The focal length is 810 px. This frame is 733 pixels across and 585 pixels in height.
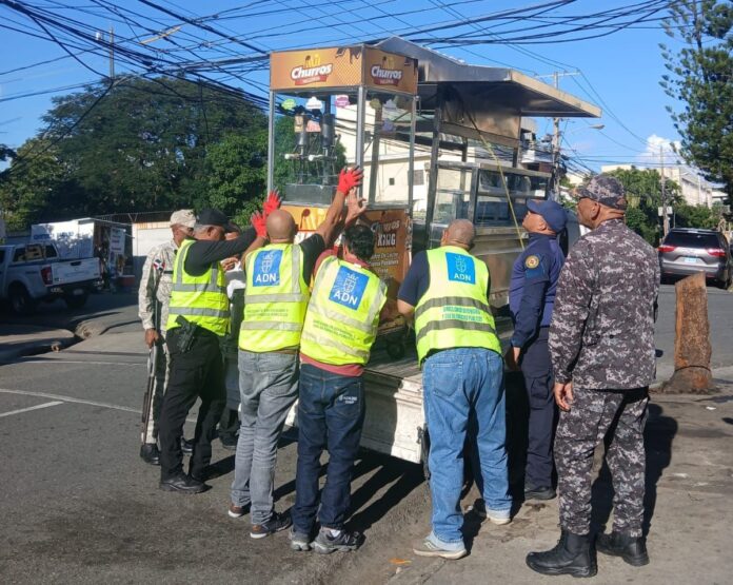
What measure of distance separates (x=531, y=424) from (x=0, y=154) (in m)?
18.5

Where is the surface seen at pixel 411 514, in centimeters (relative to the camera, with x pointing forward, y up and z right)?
(547, -151, 30)

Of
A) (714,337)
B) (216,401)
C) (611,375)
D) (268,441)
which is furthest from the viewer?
(714,337)

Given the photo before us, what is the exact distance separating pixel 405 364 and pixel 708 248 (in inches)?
782

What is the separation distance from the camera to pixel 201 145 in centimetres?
4831

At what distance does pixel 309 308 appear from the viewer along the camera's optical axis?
15.7 ft

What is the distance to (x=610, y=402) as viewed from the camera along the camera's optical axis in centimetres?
420

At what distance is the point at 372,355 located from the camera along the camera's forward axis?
21.1 feet

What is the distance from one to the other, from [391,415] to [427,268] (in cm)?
120

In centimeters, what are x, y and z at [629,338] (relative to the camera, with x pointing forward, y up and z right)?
(417, -24, 136)

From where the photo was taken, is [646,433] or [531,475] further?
[646,433]

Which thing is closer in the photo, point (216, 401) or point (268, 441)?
point (268, 441)

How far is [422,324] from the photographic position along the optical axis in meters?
4.73

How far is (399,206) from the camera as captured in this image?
23.3 feet

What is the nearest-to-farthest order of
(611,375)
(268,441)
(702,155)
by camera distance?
(611,375), (268,441), (702,155)

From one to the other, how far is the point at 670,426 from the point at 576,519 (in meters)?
3.47

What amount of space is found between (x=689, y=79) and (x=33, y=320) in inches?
859

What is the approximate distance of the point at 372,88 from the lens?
6848 millimetres

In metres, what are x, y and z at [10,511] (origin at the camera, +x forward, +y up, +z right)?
(5.27, -1.43, -2.33)

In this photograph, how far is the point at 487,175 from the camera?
8180 mm

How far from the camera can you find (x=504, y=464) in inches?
196

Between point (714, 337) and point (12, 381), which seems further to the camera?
point (714, 337)

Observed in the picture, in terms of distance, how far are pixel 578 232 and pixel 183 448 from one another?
549 centimetres
